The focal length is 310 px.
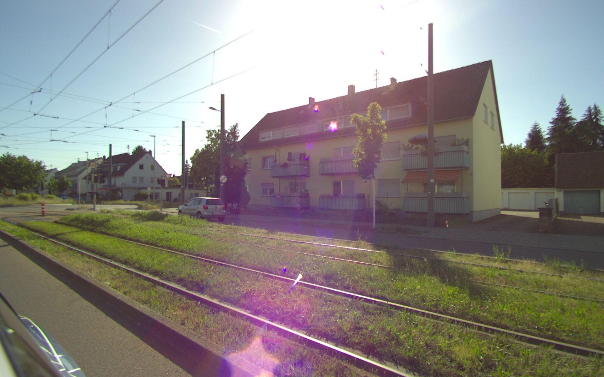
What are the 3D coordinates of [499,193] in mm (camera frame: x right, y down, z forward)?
(17482, 532, 27188)

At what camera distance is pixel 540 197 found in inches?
1509

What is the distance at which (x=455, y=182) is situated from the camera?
18.8 metres

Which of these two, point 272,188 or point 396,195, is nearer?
point 396,195

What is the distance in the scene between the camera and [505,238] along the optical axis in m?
12.0

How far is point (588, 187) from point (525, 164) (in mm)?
16772

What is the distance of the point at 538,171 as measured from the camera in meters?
41.5

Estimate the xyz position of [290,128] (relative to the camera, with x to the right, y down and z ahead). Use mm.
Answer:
(-703, -5622, 30704)

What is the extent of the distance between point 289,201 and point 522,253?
20.7 meters

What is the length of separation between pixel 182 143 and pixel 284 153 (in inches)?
535

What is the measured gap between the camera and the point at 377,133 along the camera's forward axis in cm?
1494

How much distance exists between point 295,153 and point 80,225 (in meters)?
18.9

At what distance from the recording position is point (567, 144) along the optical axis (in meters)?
41.1

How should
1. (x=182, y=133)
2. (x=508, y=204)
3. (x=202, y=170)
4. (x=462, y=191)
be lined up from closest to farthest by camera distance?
(x=462, y=191) → (x=182, y=133) → (x=508, y=204) → (x=202, y=170)

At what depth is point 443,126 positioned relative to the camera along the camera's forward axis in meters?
21.2

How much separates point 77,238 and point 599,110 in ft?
254

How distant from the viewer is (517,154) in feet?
139

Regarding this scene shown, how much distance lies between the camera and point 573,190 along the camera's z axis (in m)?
26.4

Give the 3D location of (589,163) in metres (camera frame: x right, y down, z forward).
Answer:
(25.07, -1.99, 26.98)

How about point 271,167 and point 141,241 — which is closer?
point 141,241

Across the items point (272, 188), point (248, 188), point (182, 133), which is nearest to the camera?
point (272, 188)

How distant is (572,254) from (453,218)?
12326 mm

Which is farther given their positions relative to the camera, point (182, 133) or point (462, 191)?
point (182, 133)
